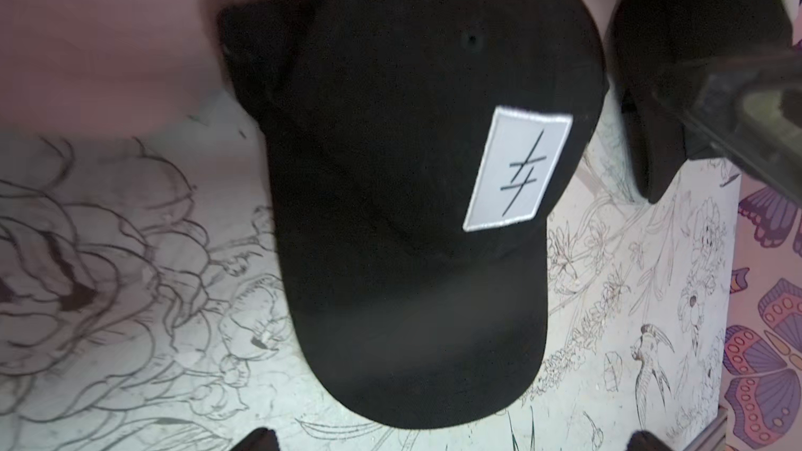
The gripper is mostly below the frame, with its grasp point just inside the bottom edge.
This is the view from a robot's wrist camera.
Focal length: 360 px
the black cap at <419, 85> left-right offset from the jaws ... left by 1.1 cm
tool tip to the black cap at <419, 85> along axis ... 6.0 cm
